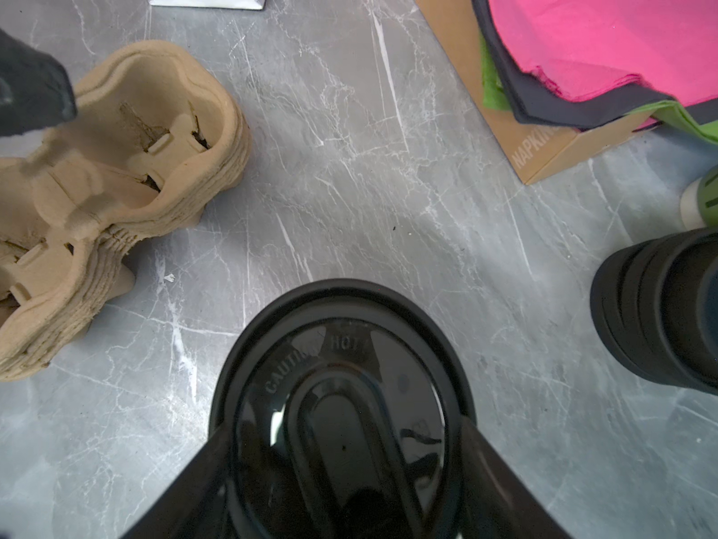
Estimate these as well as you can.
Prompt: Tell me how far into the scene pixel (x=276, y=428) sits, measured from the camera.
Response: about 8.5 centimetres

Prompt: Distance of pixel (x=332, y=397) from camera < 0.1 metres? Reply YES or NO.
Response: YES

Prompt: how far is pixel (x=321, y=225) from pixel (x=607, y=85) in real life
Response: about 19.6 centimetres

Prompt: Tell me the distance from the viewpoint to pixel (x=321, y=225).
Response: about 23.0 centimetres

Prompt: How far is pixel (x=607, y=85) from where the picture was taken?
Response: about 18.4 centimetres

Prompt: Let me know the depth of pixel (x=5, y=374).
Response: about 15.6 centimetres

